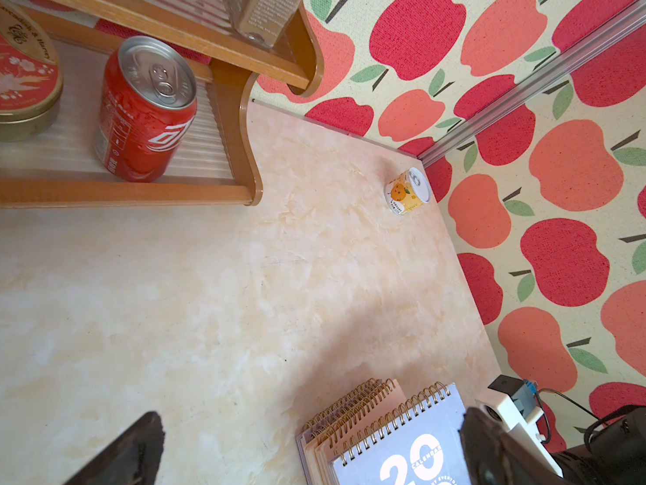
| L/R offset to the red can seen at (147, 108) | left by 11.4 cm |
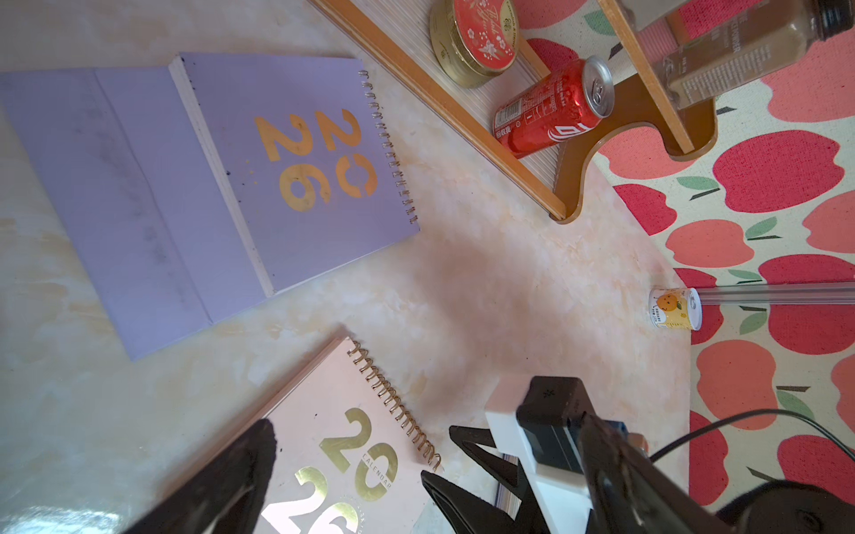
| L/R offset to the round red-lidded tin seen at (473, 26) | right by 5.2 cm |
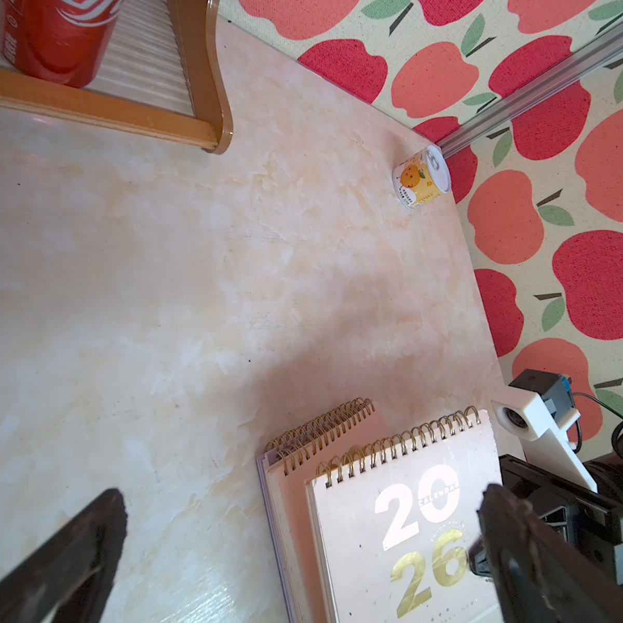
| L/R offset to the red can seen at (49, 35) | left by 14.6 cm |
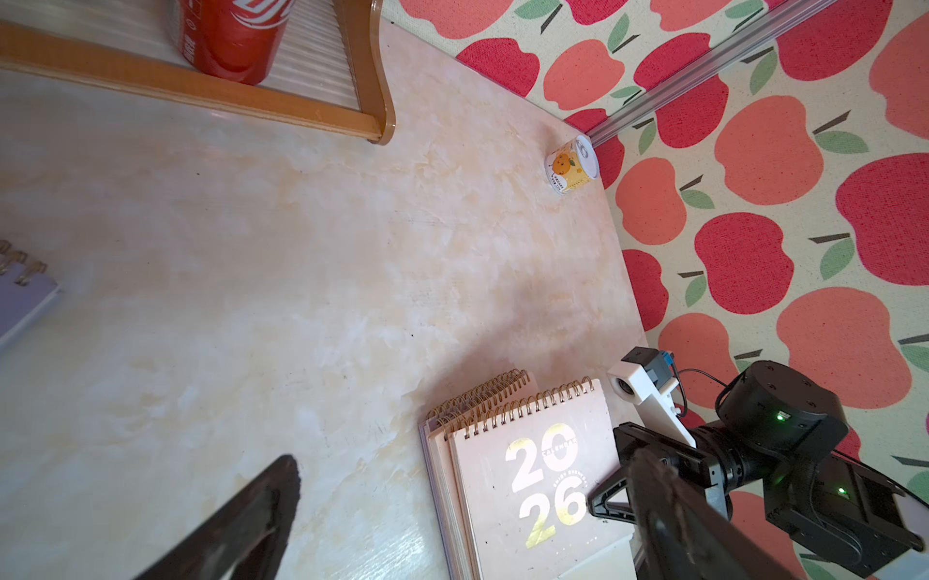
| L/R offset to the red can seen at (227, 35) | left by 14.7 cm |
